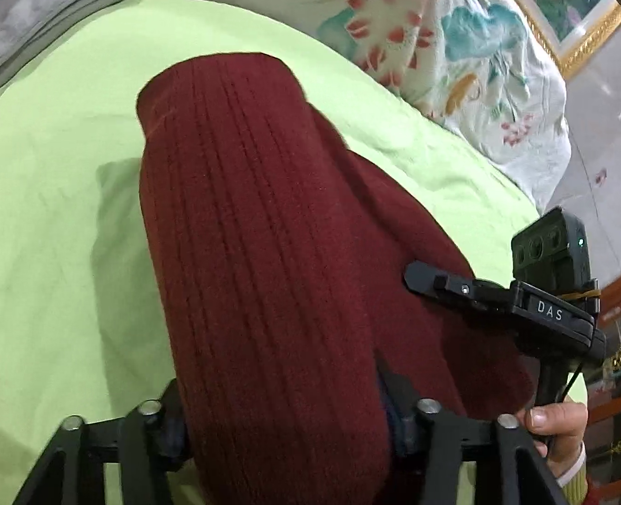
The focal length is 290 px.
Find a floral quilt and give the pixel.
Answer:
(457, 43)

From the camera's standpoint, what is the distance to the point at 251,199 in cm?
9.8

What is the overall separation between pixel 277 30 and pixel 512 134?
63.5 cm

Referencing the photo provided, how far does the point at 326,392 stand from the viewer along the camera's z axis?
68 mm

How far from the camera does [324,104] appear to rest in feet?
1.065

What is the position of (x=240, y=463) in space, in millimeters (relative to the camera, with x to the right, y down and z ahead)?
(-18, 55, 59)

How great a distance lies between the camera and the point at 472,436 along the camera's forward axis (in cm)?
6.1

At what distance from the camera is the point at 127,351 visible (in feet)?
0.371

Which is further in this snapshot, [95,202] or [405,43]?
[405,43]

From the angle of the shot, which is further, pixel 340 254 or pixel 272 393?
pixel 340 254

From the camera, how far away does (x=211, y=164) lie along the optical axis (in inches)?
4.04

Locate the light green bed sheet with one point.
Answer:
(25,225)

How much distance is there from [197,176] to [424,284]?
0.477 feet

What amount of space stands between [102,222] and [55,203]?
0.125 ft

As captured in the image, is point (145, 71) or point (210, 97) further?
point (145, 71)

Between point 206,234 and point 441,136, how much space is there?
1.842ft

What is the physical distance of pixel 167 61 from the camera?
8.63 inches

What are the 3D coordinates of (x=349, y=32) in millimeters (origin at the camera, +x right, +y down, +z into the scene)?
(75, -381, 387)

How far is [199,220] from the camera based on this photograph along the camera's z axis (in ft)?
0.316
